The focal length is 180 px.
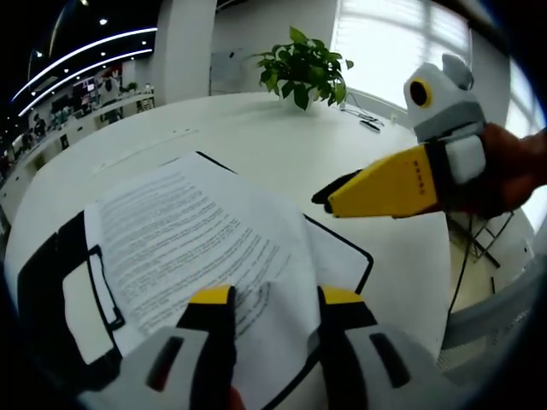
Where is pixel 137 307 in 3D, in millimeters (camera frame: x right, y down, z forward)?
(-107, 79, 90)

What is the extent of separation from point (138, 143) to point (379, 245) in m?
0.513

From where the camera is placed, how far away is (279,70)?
1.743ft

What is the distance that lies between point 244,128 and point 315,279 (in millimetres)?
400

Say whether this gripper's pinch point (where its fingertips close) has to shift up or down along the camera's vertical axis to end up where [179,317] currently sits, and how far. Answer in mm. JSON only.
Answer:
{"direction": "down", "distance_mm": 21}

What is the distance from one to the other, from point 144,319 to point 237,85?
328.1cm

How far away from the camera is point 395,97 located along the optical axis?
1.477 metres

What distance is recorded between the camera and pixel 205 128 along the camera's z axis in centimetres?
40.4

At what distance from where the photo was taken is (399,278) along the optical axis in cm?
14.6

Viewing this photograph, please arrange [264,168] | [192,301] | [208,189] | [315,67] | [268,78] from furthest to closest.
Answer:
[268,78] → [315,67] → [264,168] → [208,189] → [192,301]

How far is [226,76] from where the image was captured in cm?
251.6

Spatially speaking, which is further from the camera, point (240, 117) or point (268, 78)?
point (268, 78)

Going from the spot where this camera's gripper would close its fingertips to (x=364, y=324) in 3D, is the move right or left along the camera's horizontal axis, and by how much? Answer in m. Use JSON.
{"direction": "right", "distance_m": 0.037}

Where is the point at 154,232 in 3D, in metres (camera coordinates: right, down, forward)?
(-0.119, 0.028, 0.146)

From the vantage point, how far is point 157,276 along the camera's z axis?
0.377ft

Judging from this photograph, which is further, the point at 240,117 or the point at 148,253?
the point at 240,117

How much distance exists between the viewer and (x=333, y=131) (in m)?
0.507

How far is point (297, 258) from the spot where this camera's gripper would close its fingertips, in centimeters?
3.4

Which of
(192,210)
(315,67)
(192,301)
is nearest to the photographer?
(192,301)

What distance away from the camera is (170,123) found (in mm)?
446

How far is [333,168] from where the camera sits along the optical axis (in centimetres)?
30.4

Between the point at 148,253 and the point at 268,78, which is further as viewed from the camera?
the point at 268,78

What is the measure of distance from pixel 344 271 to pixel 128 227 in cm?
21.8

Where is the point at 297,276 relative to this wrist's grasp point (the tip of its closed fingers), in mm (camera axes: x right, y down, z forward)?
(12, -5, 12)

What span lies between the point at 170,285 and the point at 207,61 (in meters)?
3.115

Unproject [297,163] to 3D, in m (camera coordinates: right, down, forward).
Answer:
(0.036, -0.070, 0.298)

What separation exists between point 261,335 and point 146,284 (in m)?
0.098
